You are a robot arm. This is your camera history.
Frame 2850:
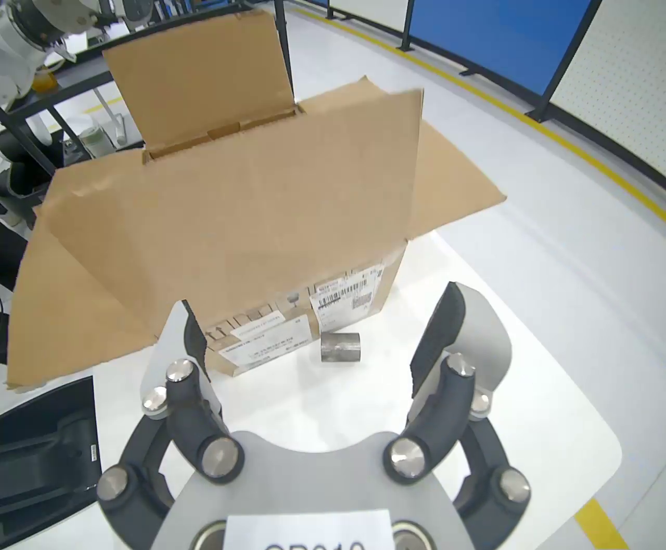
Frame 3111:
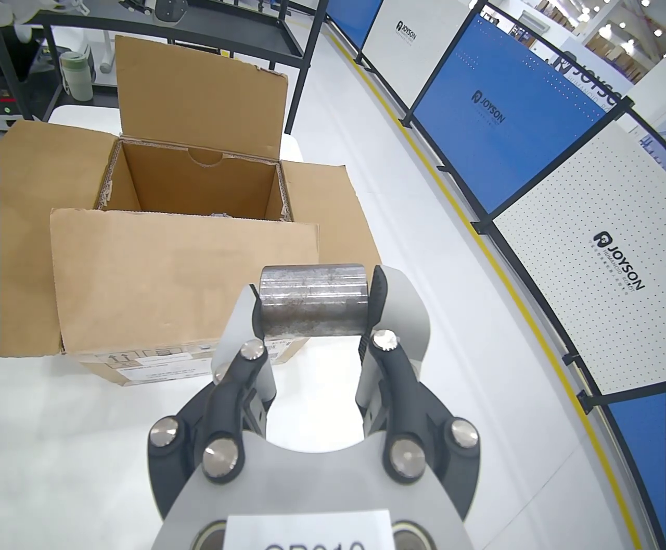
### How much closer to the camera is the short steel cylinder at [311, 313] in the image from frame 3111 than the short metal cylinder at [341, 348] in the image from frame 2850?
19.7 centimeters

